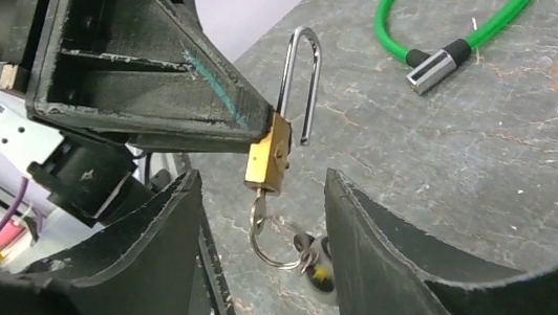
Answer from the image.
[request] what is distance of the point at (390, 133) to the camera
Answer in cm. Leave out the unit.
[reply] 39.7
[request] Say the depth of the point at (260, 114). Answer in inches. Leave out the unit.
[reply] 6.1
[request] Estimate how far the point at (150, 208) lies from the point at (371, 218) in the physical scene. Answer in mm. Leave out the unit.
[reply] 52
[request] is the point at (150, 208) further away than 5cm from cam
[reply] Yes
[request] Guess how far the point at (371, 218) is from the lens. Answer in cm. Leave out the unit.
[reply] 10.2
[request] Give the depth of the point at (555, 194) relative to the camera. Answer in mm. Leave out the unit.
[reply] 277
